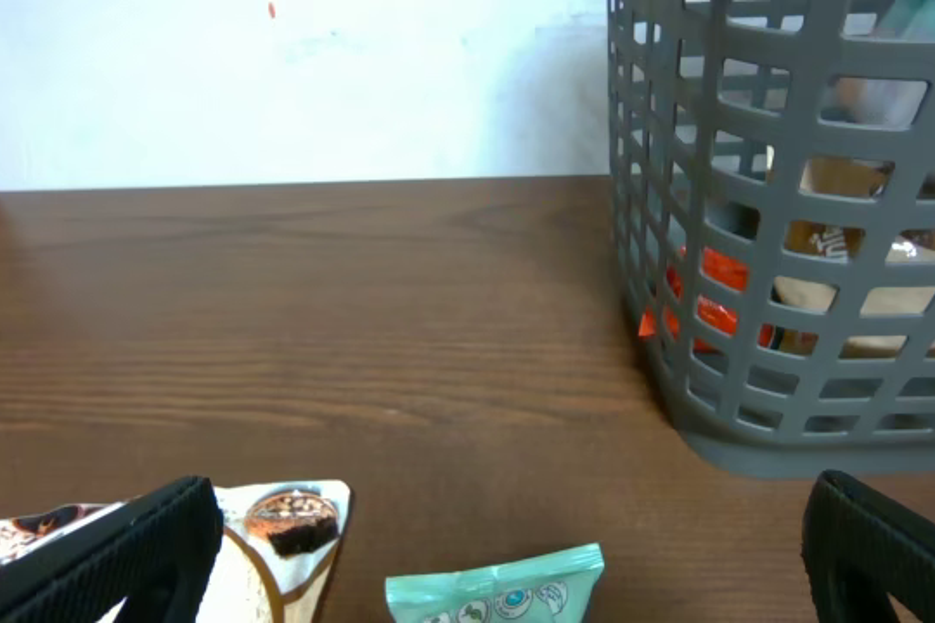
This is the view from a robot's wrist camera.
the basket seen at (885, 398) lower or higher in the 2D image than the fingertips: higher
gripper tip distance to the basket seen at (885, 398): 8.4 in
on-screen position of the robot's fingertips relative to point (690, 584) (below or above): above
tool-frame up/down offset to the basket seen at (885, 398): 2.4 in down
